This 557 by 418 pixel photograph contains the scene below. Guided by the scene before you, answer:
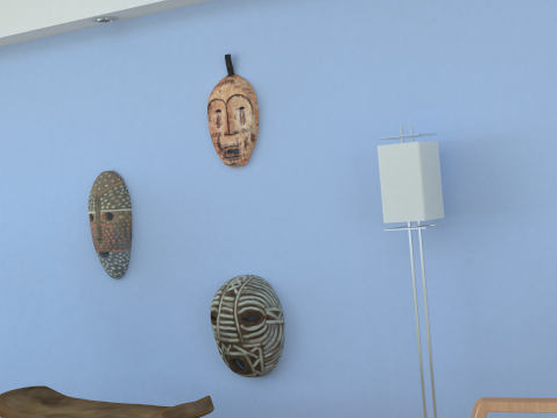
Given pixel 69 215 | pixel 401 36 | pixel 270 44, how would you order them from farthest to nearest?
pixel 69 215, pixel 270 44, pixel 401 36

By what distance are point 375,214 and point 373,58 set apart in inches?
25.4

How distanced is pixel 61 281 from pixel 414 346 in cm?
200

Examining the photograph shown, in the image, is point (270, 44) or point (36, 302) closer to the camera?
point (270, 44)

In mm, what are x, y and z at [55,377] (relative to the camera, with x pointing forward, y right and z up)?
(5385, -1171, -886)

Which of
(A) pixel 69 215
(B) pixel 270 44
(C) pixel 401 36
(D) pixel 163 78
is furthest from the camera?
(A) pixel 69 215

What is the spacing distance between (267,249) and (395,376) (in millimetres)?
799

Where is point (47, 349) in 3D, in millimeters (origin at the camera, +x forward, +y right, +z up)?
(5409, -1220, -743)

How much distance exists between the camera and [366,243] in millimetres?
4349

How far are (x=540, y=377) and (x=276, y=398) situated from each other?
122 centimetres

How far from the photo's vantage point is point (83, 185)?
205 inches

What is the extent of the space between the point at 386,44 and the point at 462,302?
3.56ft

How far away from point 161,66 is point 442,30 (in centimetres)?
143

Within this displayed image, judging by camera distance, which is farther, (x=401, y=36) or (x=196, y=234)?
(x=196, y=234)

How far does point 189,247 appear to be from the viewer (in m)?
4.85

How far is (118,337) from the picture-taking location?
5129mm

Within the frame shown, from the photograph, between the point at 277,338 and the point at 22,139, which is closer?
the point at 277,338

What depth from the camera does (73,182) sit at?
523 centimetres

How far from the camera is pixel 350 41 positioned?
4.33 metres

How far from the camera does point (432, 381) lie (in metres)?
4.09

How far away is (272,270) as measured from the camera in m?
4.61

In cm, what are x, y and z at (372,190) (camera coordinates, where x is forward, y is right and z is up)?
(432, 39, 8)

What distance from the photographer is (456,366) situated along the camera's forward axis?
4167mm
